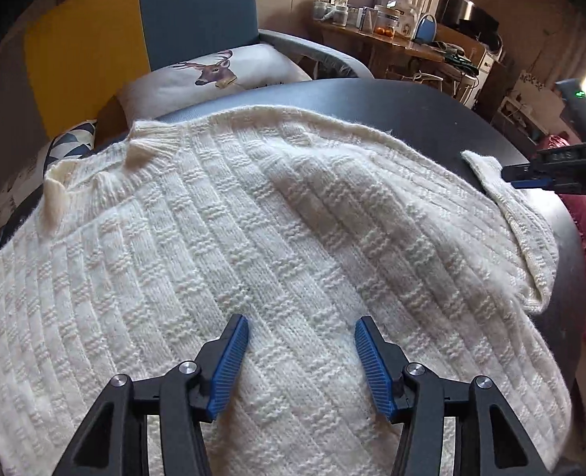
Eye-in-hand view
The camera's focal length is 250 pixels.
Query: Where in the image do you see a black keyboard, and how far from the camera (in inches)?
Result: no black keyboard in view
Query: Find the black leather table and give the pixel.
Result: [420, 108]
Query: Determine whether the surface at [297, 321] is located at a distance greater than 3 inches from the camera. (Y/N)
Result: Y
